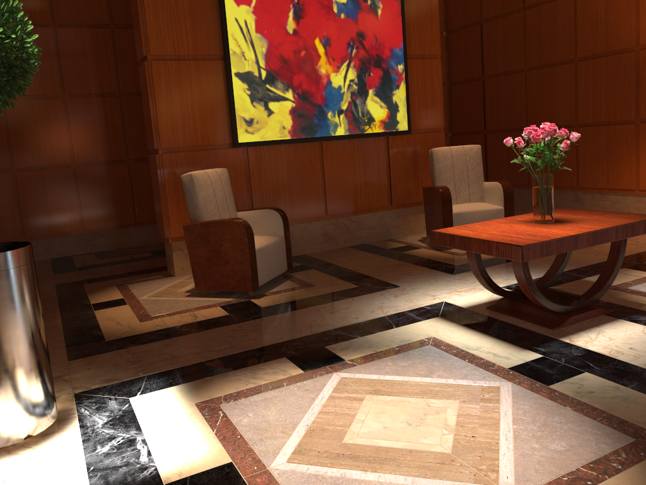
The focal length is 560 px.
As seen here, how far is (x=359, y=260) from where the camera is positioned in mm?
5210

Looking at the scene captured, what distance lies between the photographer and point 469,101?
28.4 feet

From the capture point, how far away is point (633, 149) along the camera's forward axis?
6.40 m

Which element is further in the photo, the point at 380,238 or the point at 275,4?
the point at 380,238

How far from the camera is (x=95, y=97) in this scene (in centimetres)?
667

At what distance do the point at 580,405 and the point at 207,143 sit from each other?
383 centimetres

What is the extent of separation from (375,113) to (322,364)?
3.53 metres

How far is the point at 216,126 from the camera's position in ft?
16.8

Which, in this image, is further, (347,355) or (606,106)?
(606,106)

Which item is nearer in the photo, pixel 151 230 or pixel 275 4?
pixel 275 4

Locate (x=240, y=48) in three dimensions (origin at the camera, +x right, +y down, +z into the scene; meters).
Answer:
(-0.75, -1.57, 5.10)

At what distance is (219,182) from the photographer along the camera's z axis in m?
4.64

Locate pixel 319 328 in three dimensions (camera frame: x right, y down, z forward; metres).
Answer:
(-0.02, 0.66, 3.41)

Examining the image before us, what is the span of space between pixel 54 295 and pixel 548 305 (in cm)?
393

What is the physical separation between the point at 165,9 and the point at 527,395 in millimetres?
4199

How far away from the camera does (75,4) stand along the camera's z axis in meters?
6.47

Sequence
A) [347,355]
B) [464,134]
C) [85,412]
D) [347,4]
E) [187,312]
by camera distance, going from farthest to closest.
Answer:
[464,134] > [347,4] > [187,312] > [347,355] > [85,412]

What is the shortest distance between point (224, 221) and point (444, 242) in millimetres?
1710

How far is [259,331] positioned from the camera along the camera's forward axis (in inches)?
135

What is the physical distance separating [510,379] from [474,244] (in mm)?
808

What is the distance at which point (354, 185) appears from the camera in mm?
5858

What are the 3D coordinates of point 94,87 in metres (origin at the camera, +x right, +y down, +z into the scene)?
(-2.71, -1.57, 6.64)

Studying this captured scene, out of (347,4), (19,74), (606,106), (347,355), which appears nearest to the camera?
(19,74)
